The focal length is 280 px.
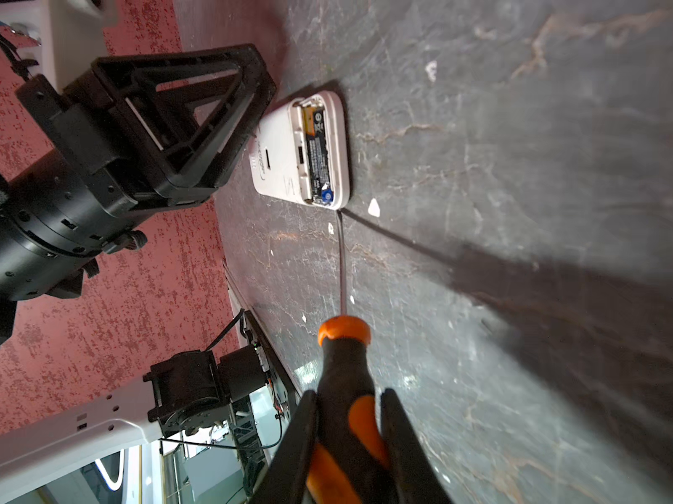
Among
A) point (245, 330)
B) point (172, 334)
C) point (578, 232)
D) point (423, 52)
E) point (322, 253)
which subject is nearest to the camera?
point (578, 232)

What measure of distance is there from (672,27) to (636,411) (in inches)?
3.07

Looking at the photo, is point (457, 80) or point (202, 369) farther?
point (202, 369)

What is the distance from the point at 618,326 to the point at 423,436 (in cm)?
11.1

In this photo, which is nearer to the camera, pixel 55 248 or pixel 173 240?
pixel 55 248

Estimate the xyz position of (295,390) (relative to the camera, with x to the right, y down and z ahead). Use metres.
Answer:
(-0.051, 0.164, 0.365)

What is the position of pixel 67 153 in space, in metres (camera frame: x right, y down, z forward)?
(-0.124, -0.043, 0.134)

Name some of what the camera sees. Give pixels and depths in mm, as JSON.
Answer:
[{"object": "remote", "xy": [277, 171], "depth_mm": 188}, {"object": "table", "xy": [513, 174], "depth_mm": 78}, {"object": "screwdriver", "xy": [344, 345], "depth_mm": 96}]

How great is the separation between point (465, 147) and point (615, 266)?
48mm

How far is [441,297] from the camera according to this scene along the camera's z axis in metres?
0.11

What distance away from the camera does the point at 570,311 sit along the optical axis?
2.95 inches

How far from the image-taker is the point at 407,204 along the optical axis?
0.384ft

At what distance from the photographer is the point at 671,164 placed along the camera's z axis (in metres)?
0.05

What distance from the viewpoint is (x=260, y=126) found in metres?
0.20

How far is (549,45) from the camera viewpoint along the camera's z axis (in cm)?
6.4

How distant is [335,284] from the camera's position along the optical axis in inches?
7.60

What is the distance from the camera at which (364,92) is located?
0.12 metres

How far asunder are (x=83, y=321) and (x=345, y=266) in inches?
25.67
